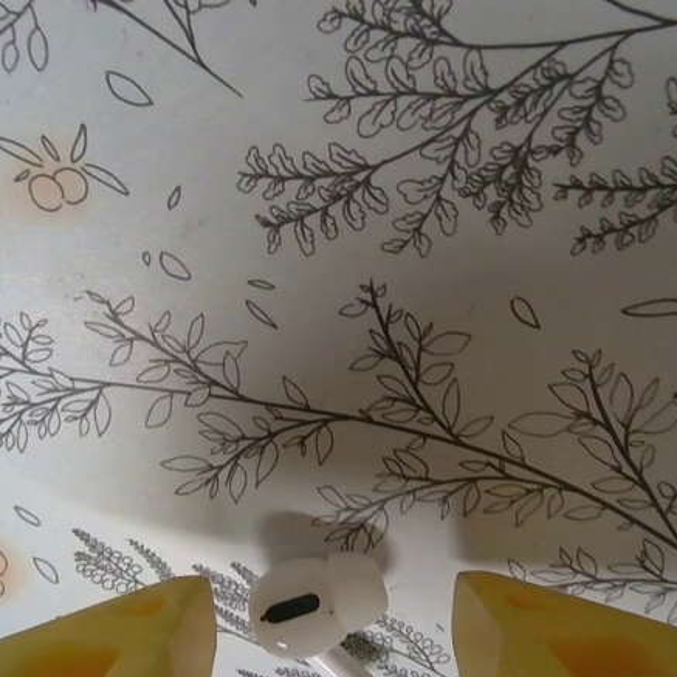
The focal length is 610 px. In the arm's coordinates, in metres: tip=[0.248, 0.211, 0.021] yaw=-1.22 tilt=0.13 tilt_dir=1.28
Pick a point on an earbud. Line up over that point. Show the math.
Earbud: pixel (310, 603)
Where the gripper would land: (335, 592)
Error right in the image: about -0.004 m
Error up in the image: about -0.001 m
Image right, in the arm's axes = (cos(yaw), sin(yaw)) = (cos(-1.22), sin(-1.22)) = (0.344, -0.939)
Image up, in the arm's axes = (-sin(yaw), cos(yaw)) = (0.939, 0.344)
Move = error right * image right + error up * image up = -0.004 * (0.344, -0.939) + (-0.001) * (0.939, 0.344) = (-0.002, 0.003) m
New position = tip + move = (0.248, 0.211) + (-0.002, 0.003) = (0.246, 0.214) m
Distance to move = sqrt((-0.002)^2 + 0.003^2) = 0.004 m
Lined up before moving (within 0.02 m)? 0.004 < 0.02, so yes
